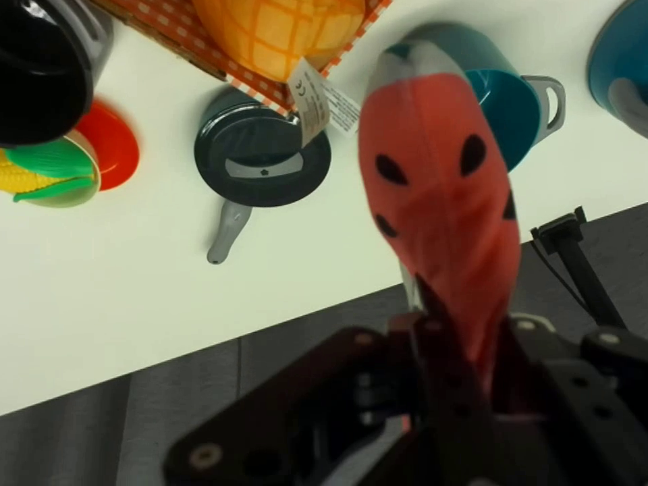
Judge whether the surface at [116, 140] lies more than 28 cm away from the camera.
yes

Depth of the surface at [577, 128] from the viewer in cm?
49.3

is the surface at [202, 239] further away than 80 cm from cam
no

